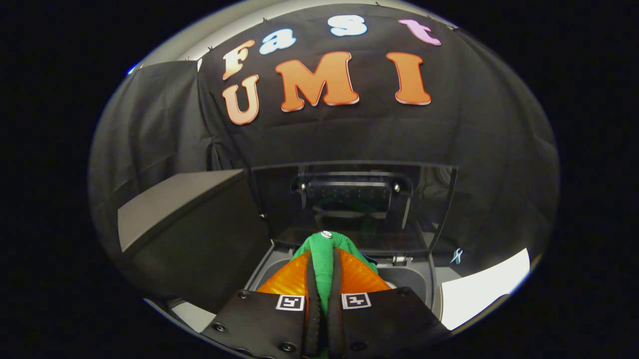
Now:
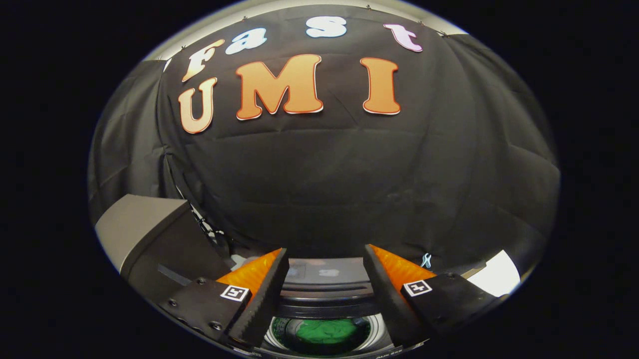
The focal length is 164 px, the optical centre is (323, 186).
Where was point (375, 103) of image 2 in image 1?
[407, 94]
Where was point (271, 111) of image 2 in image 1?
[313, 103]
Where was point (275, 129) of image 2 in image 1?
[317, 119]
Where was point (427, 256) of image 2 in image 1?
[458, 251]
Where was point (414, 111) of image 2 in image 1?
[444, 101]
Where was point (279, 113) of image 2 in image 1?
[320, 105]
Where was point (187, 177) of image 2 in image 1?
[235, 164]
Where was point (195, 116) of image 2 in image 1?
[242, 109]
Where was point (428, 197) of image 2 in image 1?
[462, 187]
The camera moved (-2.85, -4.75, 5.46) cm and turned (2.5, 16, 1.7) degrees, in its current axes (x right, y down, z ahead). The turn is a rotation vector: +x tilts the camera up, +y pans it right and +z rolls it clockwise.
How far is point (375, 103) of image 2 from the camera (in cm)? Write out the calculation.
Match in image 1: (407, 94)
Lens distortion: too large to triangulate
Estimated depth ≈ 54.8 cm
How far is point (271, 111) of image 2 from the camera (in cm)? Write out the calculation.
Match in image 1: (313, 103)
Lens distortion: too large to triangulate
Estimated depth ≈ 57.8 cm
